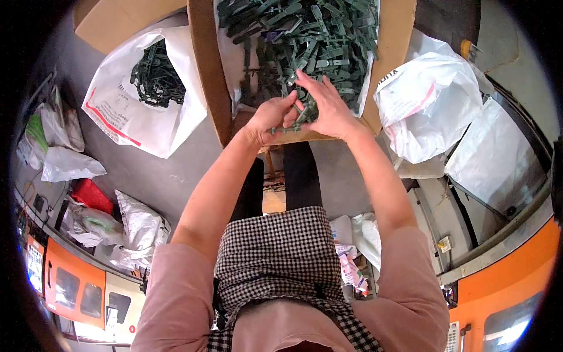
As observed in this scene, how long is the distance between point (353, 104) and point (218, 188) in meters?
0.531

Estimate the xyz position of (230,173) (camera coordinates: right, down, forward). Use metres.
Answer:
(-0.101, -0.014, 0.293)

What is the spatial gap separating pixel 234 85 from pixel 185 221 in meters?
0.458

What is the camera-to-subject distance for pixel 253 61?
45.3 centimetres

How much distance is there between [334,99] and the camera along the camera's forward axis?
317 millimetres

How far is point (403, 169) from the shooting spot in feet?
2.513

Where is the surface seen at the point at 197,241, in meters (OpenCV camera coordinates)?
(-0.146, 0.093, 0.246)

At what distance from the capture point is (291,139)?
51.2cm

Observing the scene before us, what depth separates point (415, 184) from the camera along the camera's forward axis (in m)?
1.041

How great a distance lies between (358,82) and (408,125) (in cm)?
25.1

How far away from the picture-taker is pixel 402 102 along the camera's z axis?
35.8 centimetres

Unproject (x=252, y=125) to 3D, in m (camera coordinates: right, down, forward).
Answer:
(-0.069, -0.102, 0.312)

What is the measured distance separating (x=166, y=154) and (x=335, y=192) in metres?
1.108

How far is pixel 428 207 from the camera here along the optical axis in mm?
955

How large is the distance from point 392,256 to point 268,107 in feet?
1.081

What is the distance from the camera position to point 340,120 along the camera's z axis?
1.032 feet

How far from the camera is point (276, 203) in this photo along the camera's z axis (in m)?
0.866

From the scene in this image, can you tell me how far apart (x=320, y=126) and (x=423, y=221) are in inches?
41.11
